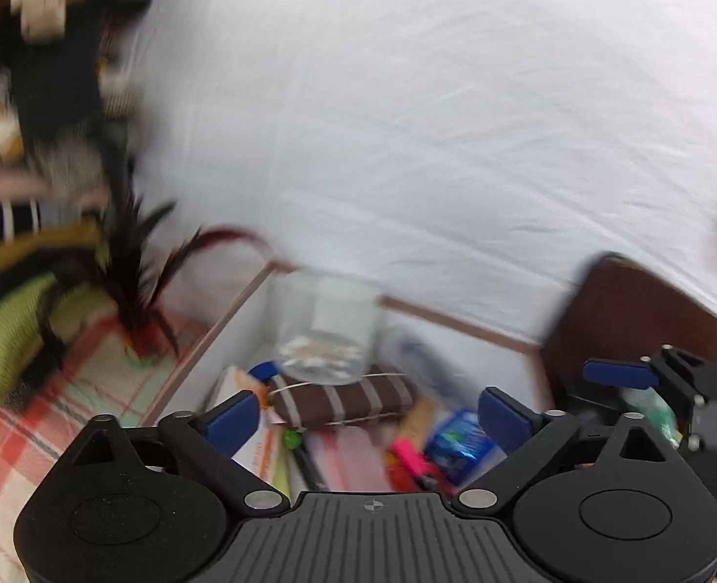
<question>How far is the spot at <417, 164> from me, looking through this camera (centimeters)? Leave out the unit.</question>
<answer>31.4</answer>
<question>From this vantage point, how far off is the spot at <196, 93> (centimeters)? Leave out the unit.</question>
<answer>30.2</answer>
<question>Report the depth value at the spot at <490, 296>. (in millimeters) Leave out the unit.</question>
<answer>372</answer>
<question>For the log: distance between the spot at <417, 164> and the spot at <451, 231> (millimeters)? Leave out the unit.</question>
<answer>74</answer>
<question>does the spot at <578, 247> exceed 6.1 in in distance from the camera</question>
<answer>yes</answer>
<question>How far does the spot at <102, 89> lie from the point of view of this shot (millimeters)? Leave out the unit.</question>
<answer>229</answer>
